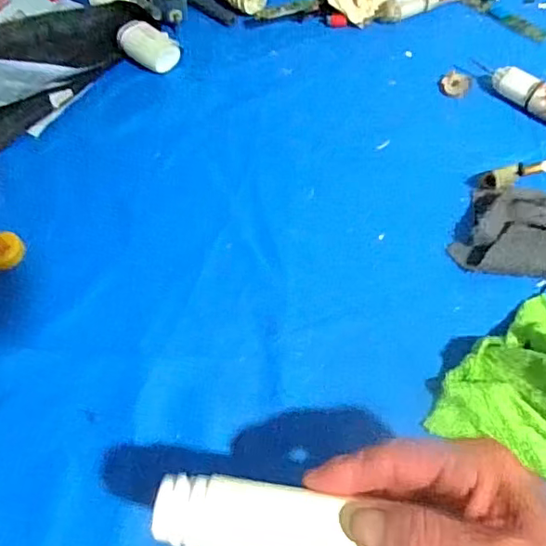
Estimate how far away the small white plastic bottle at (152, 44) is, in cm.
51.7
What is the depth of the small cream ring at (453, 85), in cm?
48.5
